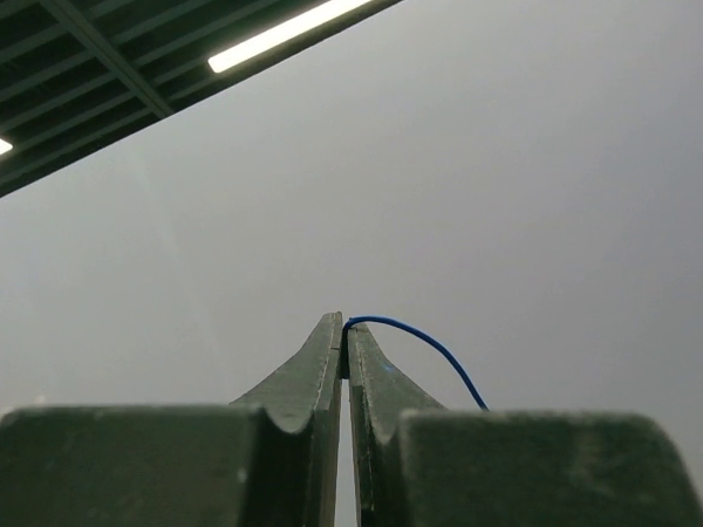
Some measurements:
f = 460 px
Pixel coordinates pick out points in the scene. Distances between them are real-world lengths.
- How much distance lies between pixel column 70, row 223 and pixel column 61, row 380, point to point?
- 18.8 cm
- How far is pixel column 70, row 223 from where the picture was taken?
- 55.8 cm
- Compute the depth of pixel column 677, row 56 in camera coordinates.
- 52.6 cm
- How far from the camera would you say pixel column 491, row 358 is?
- 50.7 cm
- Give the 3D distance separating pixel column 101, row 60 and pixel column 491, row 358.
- 185.0 cm
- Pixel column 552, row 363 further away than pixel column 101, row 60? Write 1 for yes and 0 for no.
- 0
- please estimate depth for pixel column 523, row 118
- 53.4 cm
